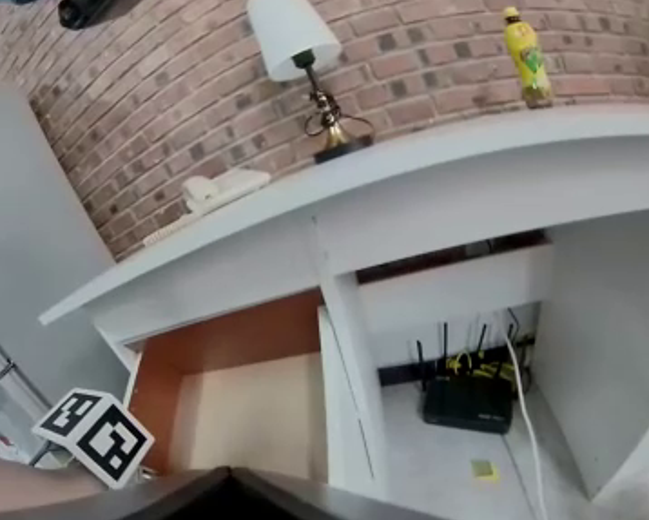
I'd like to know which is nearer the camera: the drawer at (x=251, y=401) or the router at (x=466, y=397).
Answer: the drawer
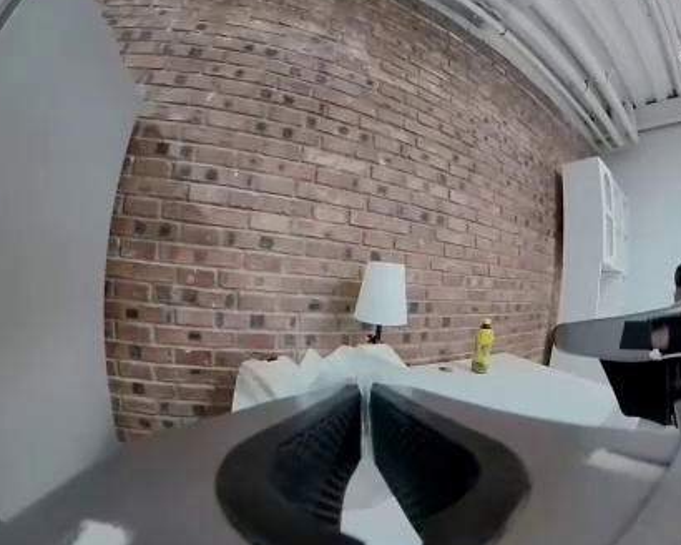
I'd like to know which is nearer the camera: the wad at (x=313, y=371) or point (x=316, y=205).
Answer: the wad at (x=313, y=371)
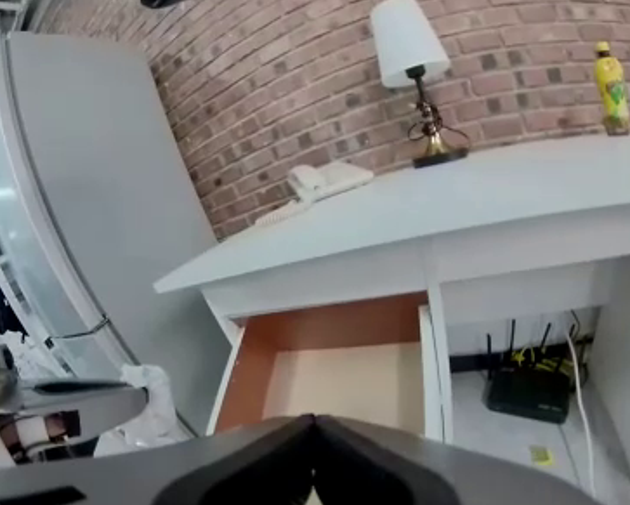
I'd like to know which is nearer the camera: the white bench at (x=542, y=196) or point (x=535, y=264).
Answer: the white bench at (x=542, y=196)
